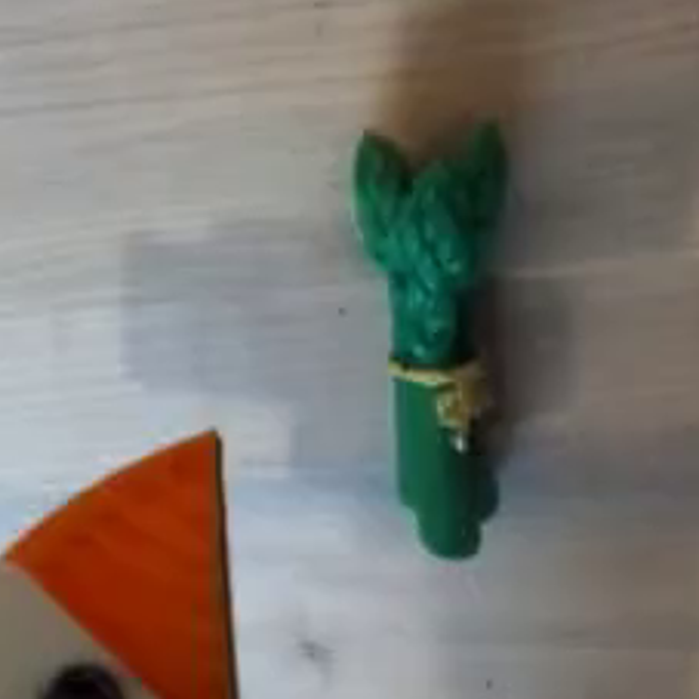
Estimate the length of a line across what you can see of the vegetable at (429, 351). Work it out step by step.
Physical size ≈ 9.6 cm
Edge pixels: (429, 155), (429, 552)
Size in the image = 552 - 155 = 397 px
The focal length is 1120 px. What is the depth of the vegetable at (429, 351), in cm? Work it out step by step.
Distance from the camera = focal length * physical size / size in the image = 1120 * 9.6 / 397 = 27.1 cm
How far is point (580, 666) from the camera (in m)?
0.315
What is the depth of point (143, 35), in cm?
26.0
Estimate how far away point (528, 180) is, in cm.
26.2
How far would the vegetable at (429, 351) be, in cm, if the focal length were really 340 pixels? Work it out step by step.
Distance from the camera = focal length * physical size / size in the image = 340 * 9.6 / 397 = 8.2 cm
